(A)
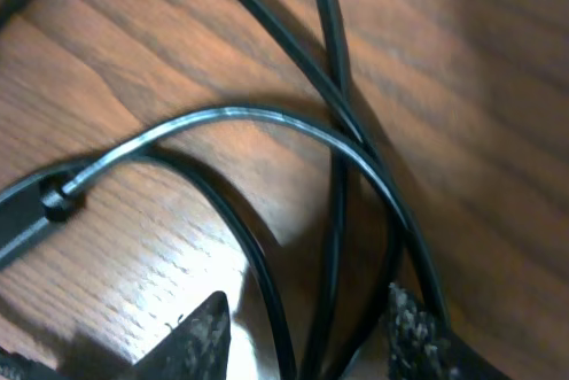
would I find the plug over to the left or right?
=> left
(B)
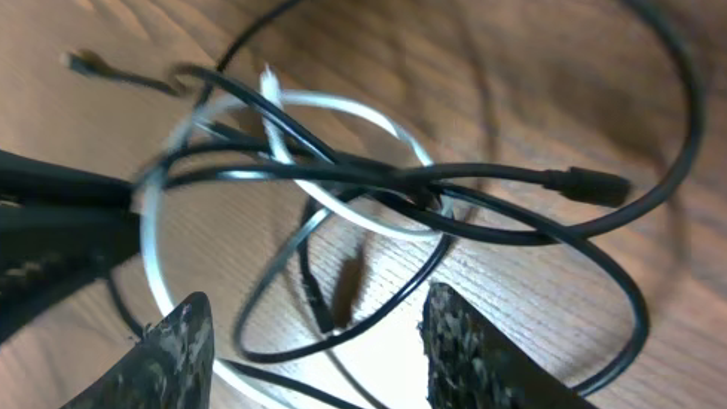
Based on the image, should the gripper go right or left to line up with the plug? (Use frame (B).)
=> right
